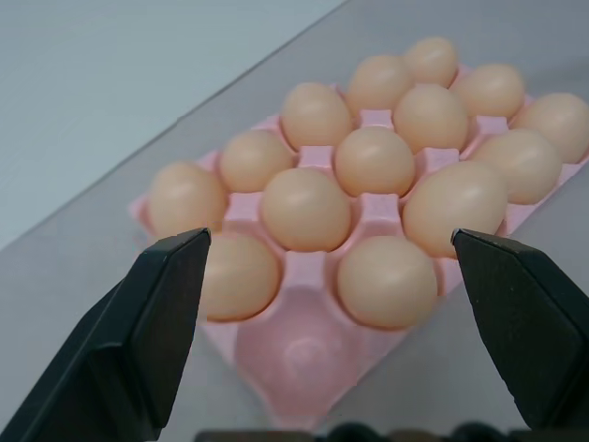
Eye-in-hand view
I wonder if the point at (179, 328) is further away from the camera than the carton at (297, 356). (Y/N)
N
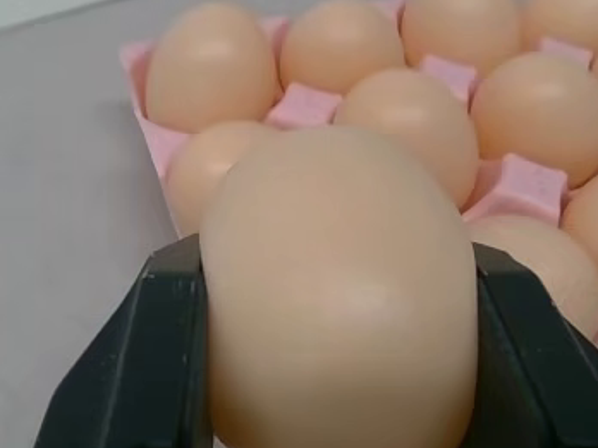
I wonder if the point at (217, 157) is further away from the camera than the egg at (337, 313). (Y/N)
Y
